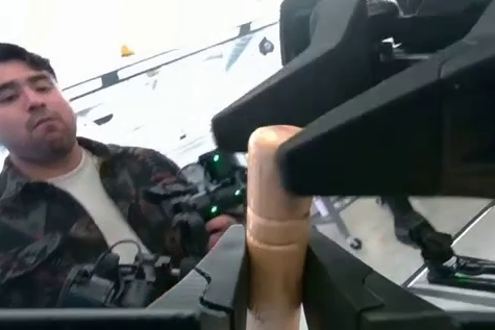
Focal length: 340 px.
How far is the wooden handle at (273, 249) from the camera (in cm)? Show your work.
True size ~ 1.5 cm
Edge pixels: (248, 249), (306, 249)
Size in the image = 306 - 248 = 58 px
Distance = focal length * true size / size in the image = 340 * 1.5 / 58 = 8.8 cm
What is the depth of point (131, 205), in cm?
66.7
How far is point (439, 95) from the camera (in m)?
0.08
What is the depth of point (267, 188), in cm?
8.1
